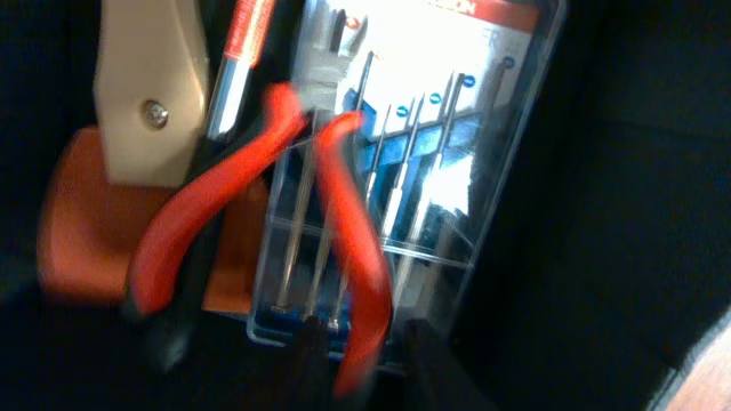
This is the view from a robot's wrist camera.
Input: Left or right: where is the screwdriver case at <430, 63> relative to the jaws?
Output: Looks like right.
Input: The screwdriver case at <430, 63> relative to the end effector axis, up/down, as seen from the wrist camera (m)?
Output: Move 0.062m up.
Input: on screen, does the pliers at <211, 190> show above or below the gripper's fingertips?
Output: The pliers at <211, 190> appears above the gripper's fingertips in the picture.
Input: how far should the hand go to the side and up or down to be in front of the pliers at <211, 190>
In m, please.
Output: Adjust 0.040m left and 0.033m up.
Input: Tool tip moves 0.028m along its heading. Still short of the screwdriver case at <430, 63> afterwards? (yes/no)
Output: yes
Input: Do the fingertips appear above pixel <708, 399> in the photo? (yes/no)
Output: Yes.
